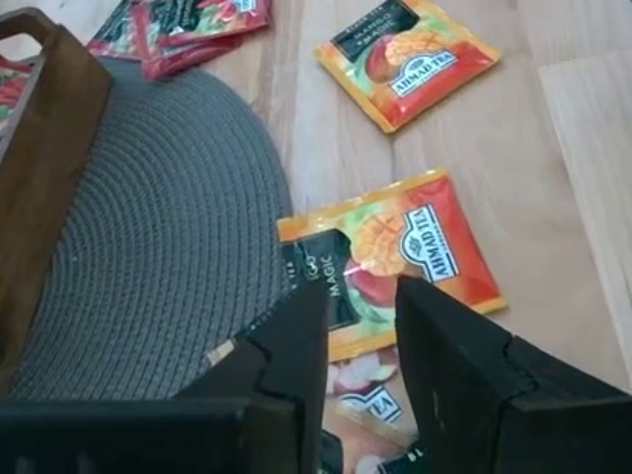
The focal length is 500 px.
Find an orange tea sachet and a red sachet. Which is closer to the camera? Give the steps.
Orange tea sachet: pixel (407, 54), depth ≈ 24.3 cm
Red sachet: pixel (220, 6), depth ≈ 31.8 cm
Compare the depths: 24.3 < 31.8
Closer: orange tea sachet
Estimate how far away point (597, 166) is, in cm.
18.5
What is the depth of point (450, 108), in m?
0.224
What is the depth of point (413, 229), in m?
0.194
